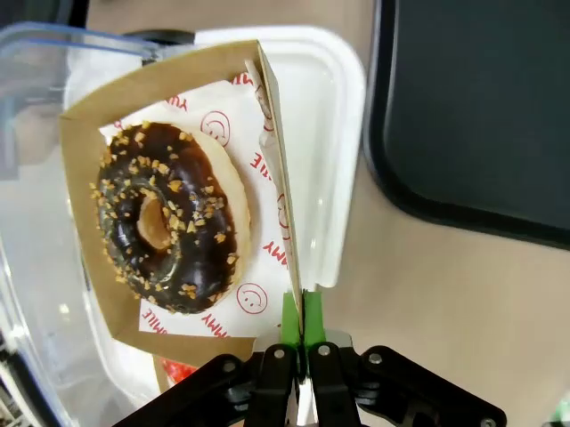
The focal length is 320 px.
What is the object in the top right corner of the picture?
It is a black tray with rounded corners.
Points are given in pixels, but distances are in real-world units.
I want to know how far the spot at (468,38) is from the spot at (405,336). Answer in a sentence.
In the real scene, the spot at (468,38) and the spot at (405,336) are separated by 0.242 meters, point to point.
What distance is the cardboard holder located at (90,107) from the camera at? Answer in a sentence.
The z-distance from the camera to the cardboard holder located at (90,107) is 0.136 meters.
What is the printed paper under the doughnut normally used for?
Lining food packaging
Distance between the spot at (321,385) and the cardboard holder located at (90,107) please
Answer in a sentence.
The cardboard holder located at (90,107) lies at a distance from the spot at (321,385) of about 0.159 meters.
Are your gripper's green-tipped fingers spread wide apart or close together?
They are close together, pinching the edge of the cardboard.
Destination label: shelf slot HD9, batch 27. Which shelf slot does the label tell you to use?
Slot HD9
